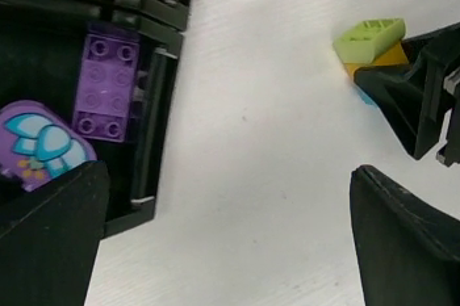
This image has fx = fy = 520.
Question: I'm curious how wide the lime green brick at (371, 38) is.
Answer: approximately 4.8 centimetres

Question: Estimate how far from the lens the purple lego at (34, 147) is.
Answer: approximately 29.1 centimetres

